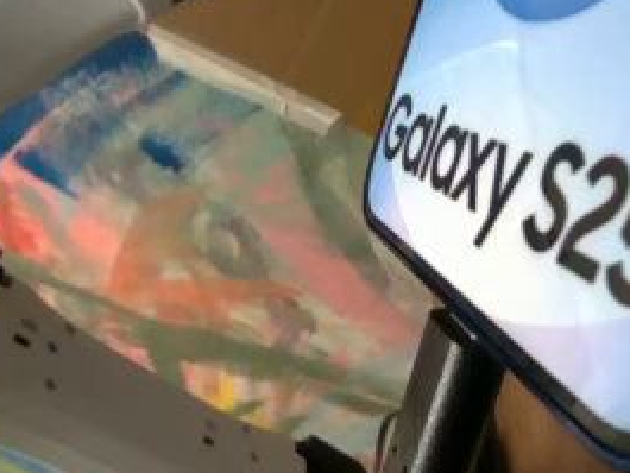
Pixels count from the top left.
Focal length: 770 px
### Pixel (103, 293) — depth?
About 1.147m

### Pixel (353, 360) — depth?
About 1.215m

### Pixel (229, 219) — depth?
About 1.058m

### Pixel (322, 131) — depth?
About 0.963m

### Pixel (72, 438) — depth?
About 0.362m

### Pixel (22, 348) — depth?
About 0.356m

